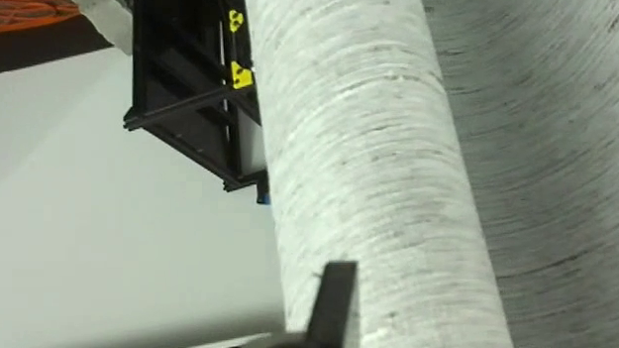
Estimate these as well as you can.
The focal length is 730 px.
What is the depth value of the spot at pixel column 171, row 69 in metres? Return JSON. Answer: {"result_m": 1.54}
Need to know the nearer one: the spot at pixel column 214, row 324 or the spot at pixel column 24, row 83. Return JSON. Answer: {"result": "spot at pixel column 214, row 324"}
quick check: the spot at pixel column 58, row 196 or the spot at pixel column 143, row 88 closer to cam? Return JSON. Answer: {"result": "spot at pixel column 143, row 88"}
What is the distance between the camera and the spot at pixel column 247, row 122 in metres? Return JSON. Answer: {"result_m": 1.74}
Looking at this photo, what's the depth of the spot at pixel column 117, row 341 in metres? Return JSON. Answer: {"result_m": 1.66}
